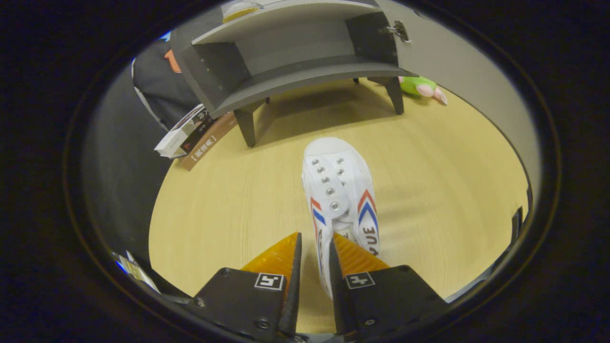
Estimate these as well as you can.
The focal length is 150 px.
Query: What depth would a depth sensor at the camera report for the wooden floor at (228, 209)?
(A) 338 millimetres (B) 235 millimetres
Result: B
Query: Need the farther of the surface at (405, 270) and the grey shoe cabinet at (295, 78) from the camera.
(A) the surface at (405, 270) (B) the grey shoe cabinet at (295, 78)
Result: B
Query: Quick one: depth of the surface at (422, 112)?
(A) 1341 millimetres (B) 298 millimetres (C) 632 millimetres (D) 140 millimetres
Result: B
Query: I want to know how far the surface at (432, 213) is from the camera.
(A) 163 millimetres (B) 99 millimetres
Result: A
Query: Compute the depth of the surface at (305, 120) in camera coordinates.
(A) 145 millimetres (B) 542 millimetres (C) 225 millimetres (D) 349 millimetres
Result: D
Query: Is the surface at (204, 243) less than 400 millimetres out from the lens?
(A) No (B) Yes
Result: B
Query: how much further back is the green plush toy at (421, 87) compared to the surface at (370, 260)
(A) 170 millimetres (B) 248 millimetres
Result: A
